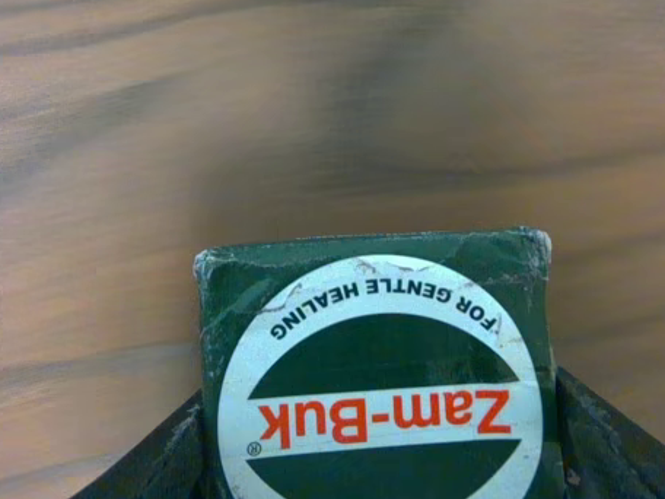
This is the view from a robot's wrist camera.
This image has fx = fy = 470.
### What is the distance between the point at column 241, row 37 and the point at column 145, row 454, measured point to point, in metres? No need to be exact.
0.09 metres

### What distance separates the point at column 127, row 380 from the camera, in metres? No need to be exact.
0.11 metres

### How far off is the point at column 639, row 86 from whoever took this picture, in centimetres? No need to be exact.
11 centimetres

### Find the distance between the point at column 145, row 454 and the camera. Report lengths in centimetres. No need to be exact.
7 centimetres

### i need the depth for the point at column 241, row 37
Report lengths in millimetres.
112 millimetres

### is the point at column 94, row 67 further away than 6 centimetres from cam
yes

